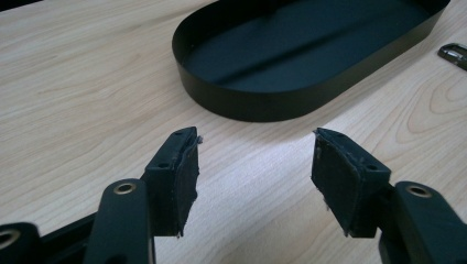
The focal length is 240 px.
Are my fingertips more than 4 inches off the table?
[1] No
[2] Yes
[1]
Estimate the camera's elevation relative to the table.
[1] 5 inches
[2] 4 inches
[1]
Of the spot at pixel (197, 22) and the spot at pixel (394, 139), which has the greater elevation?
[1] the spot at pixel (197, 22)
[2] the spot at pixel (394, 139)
[1]
